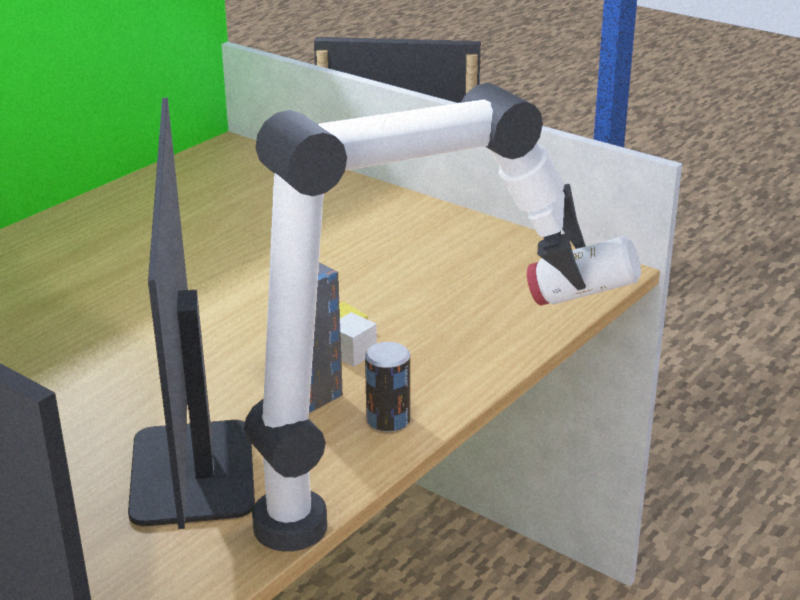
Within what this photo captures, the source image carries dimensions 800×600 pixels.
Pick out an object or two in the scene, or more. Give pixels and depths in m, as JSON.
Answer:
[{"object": "monitor", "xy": [182, 383], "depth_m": 1.627}, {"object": "jar", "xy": [593, 269], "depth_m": 1.713}]

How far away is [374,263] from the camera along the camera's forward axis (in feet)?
7.570

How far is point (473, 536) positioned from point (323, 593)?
371mm

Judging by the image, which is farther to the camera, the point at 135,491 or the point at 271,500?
the point at 135,491

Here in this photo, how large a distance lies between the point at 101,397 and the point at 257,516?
43.0 cm

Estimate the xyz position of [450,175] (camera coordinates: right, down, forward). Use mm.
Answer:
(101, -249, 2502)

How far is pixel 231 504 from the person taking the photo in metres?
1.692

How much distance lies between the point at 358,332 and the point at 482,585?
899mm

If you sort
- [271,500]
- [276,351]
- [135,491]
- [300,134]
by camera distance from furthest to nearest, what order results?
1. [135,491]
2. [271,500]
3. [276,351]
4. [300,134]

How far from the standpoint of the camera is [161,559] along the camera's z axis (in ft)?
5.290

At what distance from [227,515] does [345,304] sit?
54.8cm

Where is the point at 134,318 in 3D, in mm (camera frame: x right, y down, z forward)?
(-454, 32, 2141)

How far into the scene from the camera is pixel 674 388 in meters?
3.297

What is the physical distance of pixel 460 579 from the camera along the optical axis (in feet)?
8.768

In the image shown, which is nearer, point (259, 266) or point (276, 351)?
point (276, 351)

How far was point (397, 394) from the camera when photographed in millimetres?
1814

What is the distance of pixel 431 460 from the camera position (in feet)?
5.941

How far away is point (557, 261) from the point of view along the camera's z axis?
1664 millimetres
